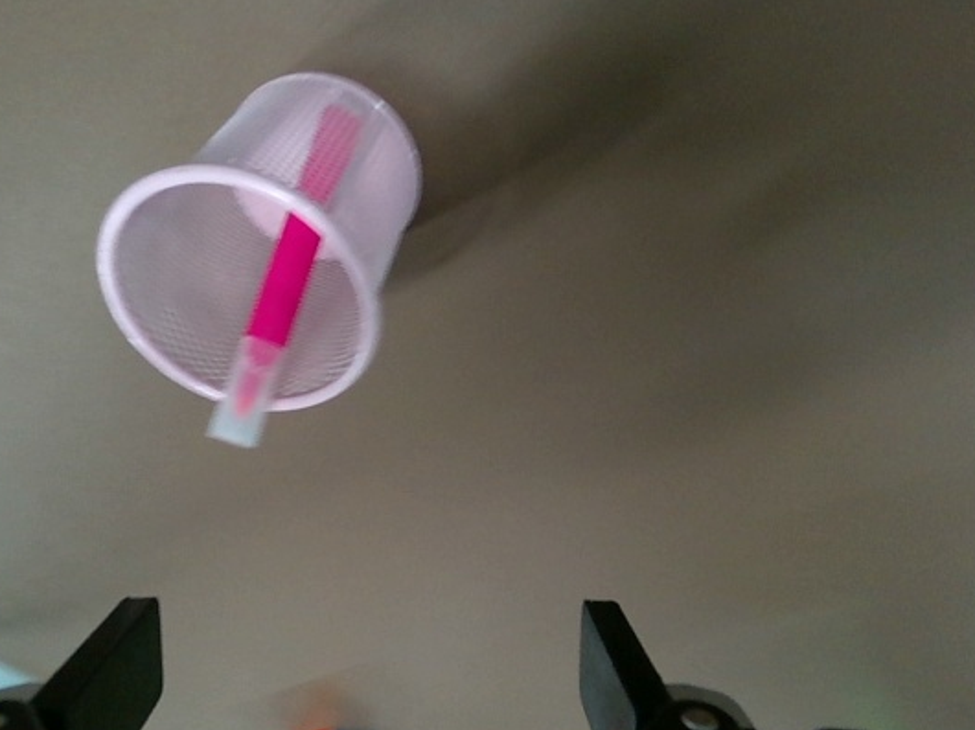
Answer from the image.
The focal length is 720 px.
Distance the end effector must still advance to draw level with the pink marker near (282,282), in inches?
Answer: 3.2 inches
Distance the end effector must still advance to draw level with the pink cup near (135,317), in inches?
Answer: 2.9 inches
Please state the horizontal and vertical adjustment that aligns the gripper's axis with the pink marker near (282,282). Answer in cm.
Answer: 3.6 centimetres left and 7.7 centimetres up
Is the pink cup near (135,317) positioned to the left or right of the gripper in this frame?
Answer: Left
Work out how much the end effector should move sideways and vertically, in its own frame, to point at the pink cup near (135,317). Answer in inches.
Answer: 3.3 inches left and 2.6 inches up
